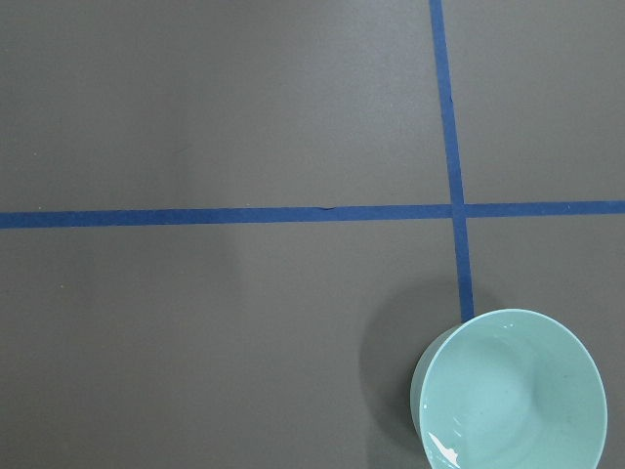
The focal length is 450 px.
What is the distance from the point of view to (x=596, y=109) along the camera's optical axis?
35.1cm

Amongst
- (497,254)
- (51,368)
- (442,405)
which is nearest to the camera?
(51,368)

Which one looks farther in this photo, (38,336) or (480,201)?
(480,201)

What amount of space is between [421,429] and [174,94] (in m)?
0.262

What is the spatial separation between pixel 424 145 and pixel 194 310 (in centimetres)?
19.6

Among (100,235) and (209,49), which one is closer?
(100,235)

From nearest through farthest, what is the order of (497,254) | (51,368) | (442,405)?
(51,368) → (442,405) → (497,254)

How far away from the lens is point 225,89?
31.1 centimetres

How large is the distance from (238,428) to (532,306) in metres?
0.220

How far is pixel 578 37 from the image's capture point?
0.356 m

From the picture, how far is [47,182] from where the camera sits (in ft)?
0.943

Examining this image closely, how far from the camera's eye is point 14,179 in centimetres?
28.5

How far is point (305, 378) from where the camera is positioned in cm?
29.6

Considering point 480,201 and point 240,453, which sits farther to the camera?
point 480,201

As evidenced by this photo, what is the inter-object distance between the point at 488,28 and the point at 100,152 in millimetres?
296

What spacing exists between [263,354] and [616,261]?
0.885 feet

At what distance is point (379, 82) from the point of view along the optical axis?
1.075 feet

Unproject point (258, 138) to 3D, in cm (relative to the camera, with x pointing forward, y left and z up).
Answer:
(31.0, 3.7, 6.7)

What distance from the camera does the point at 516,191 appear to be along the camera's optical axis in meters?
0.333

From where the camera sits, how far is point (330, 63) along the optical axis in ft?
1.064

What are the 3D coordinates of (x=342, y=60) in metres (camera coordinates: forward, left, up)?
(0.326, -0.021, 0.127)

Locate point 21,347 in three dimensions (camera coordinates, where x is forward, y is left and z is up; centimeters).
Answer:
(27.4, 17.6, -6.7)

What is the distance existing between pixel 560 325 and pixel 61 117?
34.1 cm
